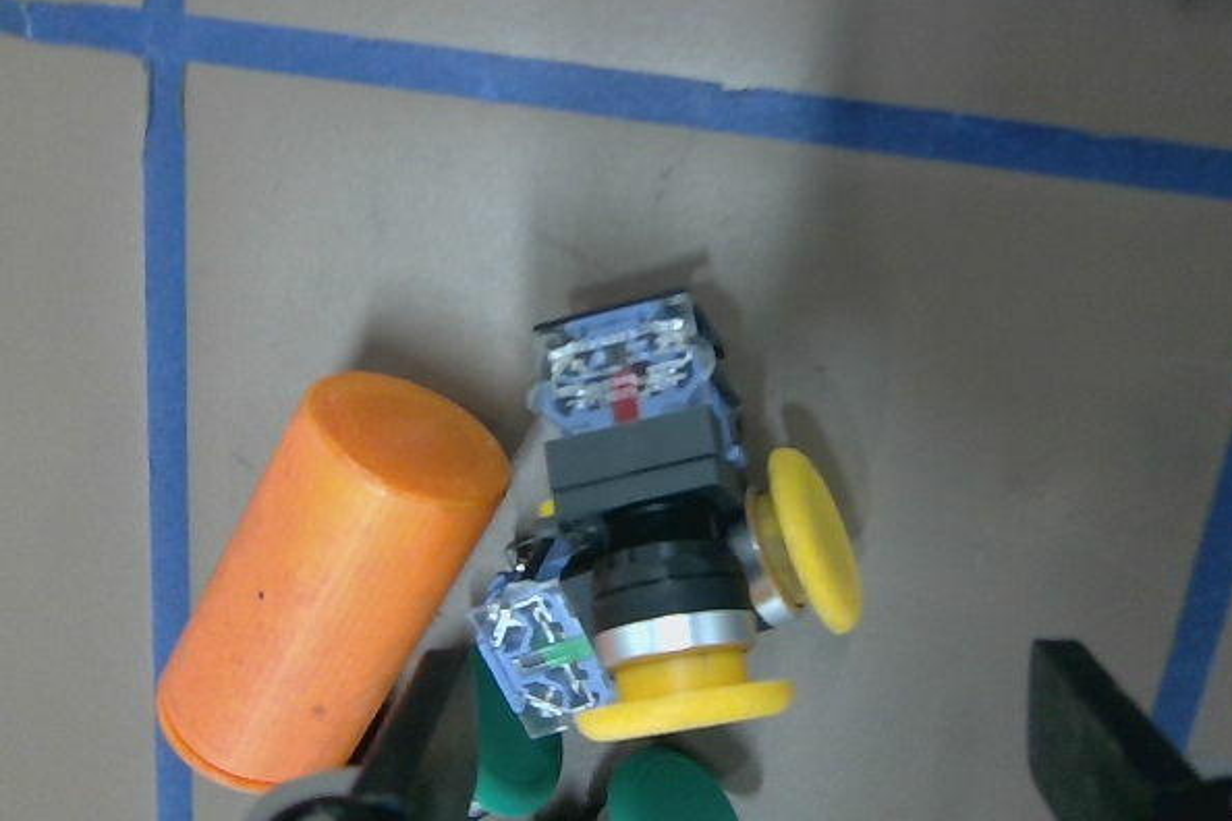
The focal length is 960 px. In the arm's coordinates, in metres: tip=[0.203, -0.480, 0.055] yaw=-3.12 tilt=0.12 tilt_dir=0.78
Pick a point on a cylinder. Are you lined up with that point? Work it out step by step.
Cylinder: at (380, 490)
Where the gripper would land: (744, 663)
Gap right in the image ≈ -0.070 m
Gap up in the image ≈ 0.024 m
Image right, in the arm's axes = (cos(yaw), sin(yaw)) = (cos(-3.12), sin(-3.12)) = (-1.000, -0.022)
Image up, in the arm's axes = (-sin(yaw), cos(yaw)) = (0.022, -1.000)
Move = gap right · image right + gap up · image up = -0.070 · (-1.000, -0.022) + 0.024 · (0.022, -1.000) = (0.071, -0.022) m
New position = tip + move = (0.203, -0.480) + (0.071, -0.022) = (0.274, -0.502) m
Distance to move = √(0.071² + (-0.022)²) = 0.074 m
Lined up (within 0.02 m)? 0.074 ≥ 0.02, so no
